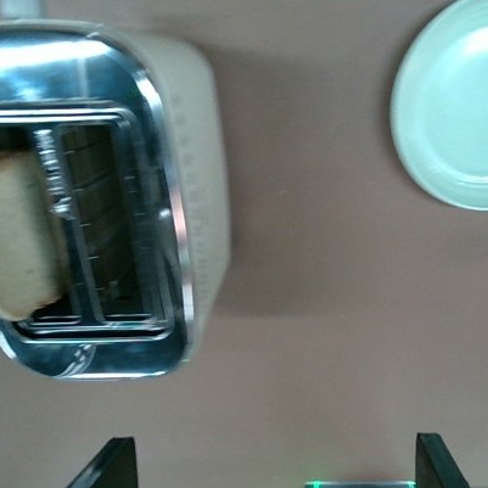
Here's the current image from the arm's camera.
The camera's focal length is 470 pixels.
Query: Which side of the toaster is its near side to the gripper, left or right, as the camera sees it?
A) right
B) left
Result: A
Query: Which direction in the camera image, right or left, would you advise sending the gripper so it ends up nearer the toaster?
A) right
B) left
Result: B
